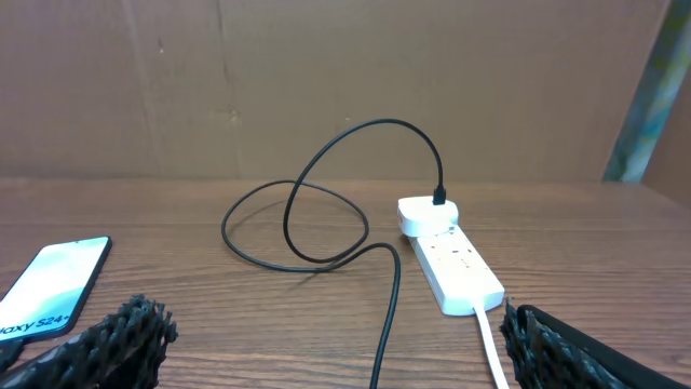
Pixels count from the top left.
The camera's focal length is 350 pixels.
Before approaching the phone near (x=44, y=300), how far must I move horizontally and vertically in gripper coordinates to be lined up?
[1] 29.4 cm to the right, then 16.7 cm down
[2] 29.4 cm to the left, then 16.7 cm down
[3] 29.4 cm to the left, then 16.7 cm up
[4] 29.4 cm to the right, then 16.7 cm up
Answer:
[2]
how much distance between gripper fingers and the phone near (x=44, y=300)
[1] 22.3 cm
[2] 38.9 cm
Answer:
[2]
